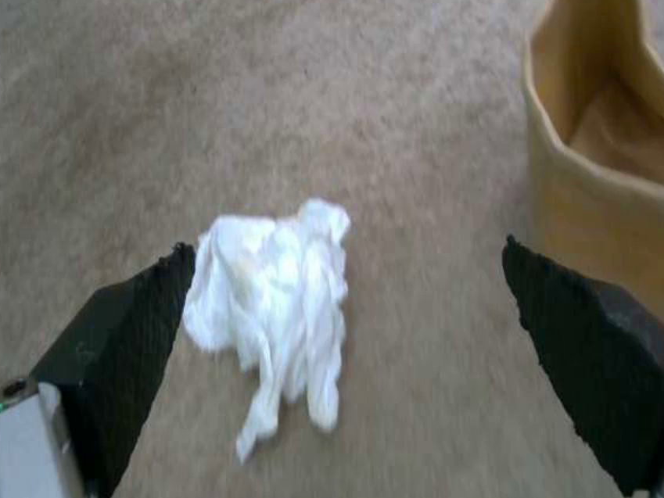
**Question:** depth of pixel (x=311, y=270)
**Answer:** Pixel (x=311, y=270) appears at a camera distance of 178 millimeters.

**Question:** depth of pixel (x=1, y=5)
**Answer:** Pixel (x=1, y=5) appears at a camera distance of 428 millimeters.

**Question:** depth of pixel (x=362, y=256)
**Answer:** Pixel (x=362, y=256) appears at a camera distance of 203 millimeters.

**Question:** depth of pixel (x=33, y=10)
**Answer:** Pixel (x=33, y=10) appears at a camera distance of 405 millimeters.

